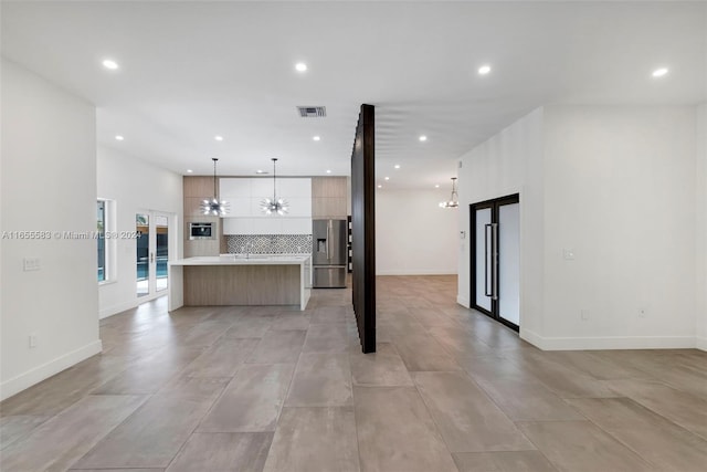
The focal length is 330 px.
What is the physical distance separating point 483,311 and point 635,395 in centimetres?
311

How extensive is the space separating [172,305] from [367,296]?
14.0ft

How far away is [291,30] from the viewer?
8.45ft

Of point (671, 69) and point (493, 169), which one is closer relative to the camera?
point (671, 69)

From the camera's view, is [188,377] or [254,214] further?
[254,214]

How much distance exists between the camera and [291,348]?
4141 mm

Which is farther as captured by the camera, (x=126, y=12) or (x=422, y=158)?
(x=422, y=158)

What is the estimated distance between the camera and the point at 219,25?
2.51m

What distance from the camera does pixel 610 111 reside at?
4.16m

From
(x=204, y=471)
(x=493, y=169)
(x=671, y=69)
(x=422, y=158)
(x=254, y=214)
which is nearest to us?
(x=204, y=471)

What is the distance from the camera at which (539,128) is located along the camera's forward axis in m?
4.18

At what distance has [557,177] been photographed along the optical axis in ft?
13.6

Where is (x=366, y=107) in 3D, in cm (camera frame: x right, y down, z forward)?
(15, -154, 396)

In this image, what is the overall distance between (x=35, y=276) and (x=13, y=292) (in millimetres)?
244

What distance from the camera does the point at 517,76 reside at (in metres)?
3.32

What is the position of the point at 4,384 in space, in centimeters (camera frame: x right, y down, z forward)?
(-307, 130, 290)

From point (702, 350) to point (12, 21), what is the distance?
7668 mm

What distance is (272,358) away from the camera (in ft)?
12.5

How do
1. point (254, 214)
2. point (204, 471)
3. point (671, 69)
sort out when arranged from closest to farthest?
1. point (204, 471)
2. point (671, 69)
3. point (254, 214)

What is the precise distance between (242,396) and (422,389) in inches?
63.9

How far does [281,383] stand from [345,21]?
3172 millimetres

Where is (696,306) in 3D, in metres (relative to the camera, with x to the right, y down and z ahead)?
(4.36, 0.90, 4.18)

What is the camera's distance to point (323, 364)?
3.63 meters
